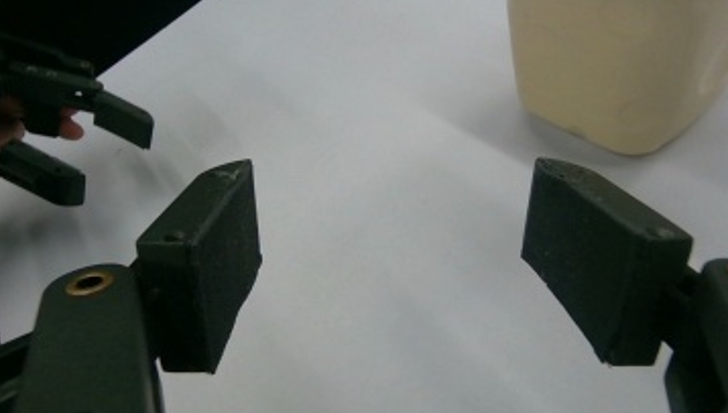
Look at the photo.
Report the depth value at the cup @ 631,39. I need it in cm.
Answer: around 16.1cm
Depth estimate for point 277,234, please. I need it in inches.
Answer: around 10.2in
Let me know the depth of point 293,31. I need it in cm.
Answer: around 38.6cm
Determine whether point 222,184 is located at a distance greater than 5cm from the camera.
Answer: yes
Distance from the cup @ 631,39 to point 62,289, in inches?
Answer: around 7.4in
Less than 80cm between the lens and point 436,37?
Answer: yes
